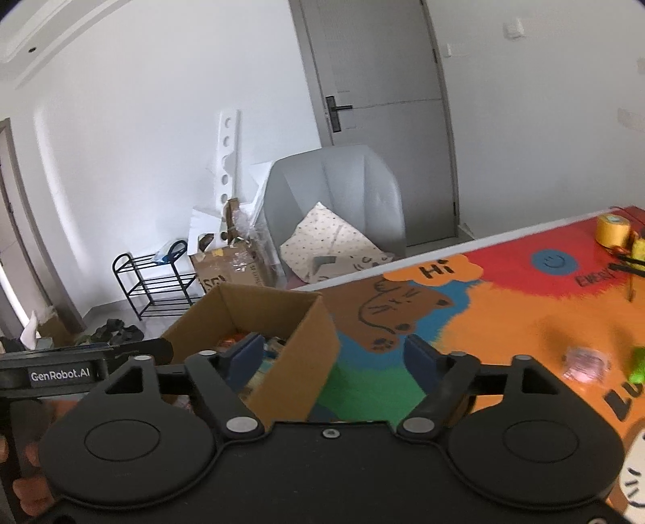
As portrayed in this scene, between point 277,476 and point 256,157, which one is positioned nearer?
point 277,476

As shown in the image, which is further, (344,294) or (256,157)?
(256,157)

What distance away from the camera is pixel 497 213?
4.866ft

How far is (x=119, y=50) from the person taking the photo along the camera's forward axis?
125.6cm

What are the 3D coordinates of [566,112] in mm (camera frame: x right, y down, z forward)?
(861, -561, 742)

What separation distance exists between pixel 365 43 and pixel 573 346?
6.166 feet

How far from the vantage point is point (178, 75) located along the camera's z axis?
4.695 feet

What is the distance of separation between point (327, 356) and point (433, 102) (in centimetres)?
188.9

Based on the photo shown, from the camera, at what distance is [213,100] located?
60.59 inches

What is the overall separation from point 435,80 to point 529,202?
1014mm

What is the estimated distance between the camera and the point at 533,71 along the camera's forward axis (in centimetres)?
81.8

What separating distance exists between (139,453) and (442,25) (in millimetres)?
2064

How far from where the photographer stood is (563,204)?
0.93 m

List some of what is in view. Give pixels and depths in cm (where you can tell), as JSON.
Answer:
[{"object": "bright cartoon play mat", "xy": [504, 306], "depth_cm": 36.6}, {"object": "pink wrapped sweet", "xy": [585, 365]}]

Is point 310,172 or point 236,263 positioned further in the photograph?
point 236,263

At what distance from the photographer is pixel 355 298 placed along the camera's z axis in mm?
466

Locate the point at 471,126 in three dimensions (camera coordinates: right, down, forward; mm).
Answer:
(812, -806, 1484)

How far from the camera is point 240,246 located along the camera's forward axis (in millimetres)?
1640
